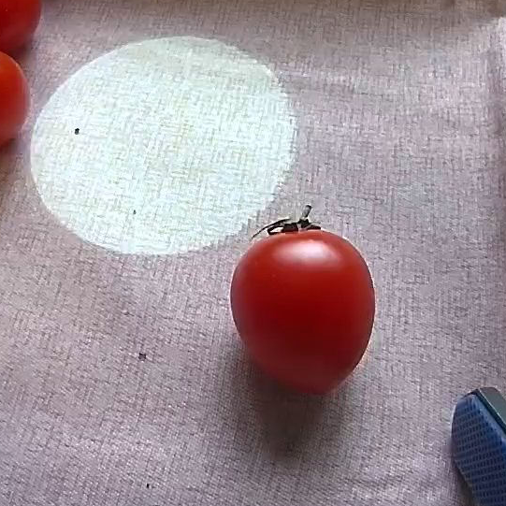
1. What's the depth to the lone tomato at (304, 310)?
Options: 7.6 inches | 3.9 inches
3.9 inches
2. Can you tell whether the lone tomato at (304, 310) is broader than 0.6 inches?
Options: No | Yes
Yes
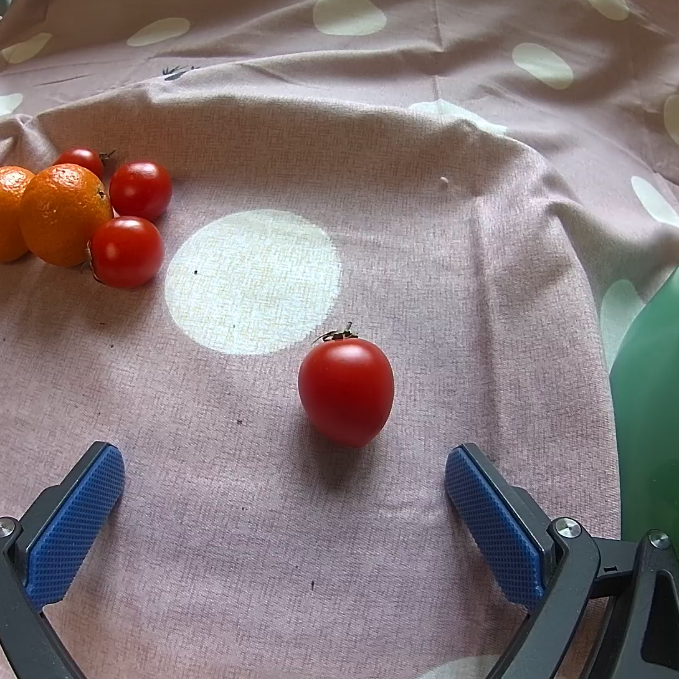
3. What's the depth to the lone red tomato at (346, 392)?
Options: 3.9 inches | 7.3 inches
3.9 inches
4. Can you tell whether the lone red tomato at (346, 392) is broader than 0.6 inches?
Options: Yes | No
Yes
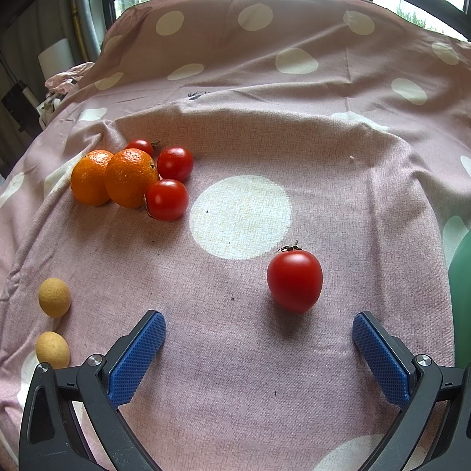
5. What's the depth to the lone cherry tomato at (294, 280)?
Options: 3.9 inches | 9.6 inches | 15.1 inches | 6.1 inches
3.9 inches
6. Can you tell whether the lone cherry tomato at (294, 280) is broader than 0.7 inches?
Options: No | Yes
Yes
